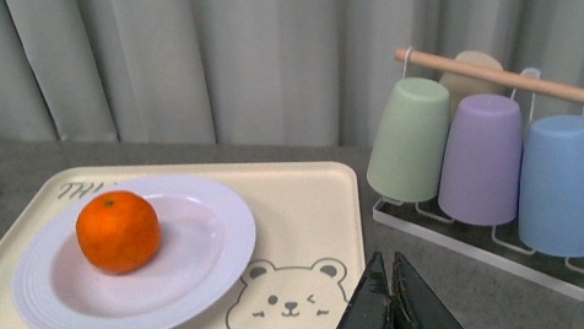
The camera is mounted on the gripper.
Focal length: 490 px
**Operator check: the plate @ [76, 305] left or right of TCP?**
left

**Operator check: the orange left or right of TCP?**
left

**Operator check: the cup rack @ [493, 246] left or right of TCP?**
right

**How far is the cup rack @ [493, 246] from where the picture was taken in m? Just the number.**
0.501

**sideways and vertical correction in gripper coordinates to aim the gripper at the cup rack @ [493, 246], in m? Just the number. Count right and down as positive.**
(0.155, 0.263)

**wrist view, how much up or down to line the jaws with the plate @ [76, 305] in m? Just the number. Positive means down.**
0.263

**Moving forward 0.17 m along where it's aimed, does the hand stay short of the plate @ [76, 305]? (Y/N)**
Y

